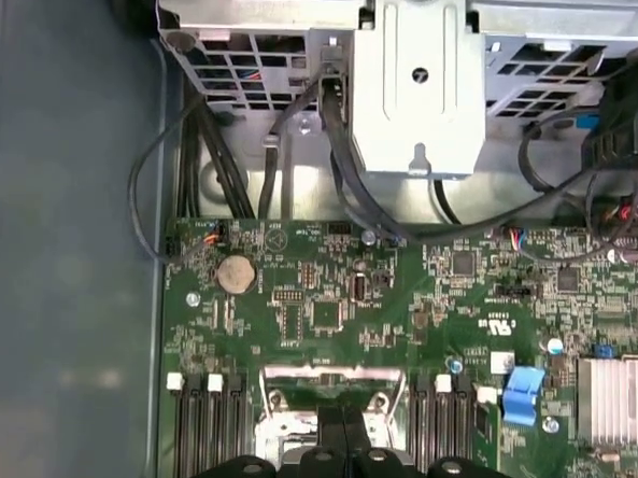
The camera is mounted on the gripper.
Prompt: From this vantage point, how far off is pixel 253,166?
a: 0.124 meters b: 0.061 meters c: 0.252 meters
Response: c

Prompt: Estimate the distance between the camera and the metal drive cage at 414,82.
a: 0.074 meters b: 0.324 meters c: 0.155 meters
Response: c

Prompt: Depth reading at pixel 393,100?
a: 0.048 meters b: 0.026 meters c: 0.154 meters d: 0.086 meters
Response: c

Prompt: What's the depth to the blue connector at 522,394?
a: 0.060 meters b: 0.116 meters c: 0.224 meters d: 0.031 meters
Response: c

